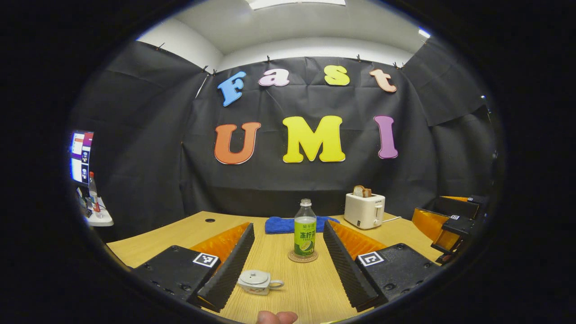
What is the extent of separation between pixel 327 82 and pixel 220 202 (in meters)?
1.143

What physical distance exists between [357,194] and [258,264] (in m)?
0.519

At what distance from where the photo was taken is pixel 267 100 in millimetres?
859

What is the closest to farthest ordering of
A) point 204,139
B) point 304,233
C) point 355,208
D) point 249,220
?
point 304,233 → point 355,208 → point 249,220 → point 204,139

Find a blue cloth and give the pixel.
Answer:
(281,223)

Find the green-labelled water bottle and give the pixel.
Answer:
[305, 228]

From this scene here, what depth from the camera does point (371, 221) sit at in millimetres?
461

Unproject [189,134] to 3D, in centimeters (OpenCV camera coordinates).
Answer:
(-70.7, -24.3, 82.9)

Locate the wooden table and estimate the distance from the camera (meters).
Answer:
[180,231], 0.397 meters

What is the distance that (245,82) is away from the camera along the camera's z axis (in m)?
0.906

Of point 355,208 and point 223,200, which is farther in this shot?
point 223,200

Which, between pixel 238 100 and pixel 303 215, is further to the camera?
pixel 238 100

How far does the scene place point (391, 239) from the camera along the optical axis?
34.8 centimetres

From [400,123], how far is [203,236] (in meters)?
1.246

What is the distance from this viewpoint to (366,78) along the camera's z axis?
769mm

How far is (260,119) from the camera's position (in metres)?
0.853

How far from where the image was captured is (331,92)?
801 mm

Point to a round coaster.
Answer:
(301,259)

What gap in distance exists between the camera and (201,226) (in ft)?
1.695

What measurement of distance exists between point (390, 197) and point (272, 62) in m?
1.413

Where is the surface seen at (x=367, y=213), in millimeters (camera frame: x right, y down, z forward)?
(306, 213, 469)

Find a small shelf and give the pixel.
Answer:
(95, 220)

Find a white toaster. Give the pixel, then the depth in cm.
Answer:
(364, 209), 48.1 cm
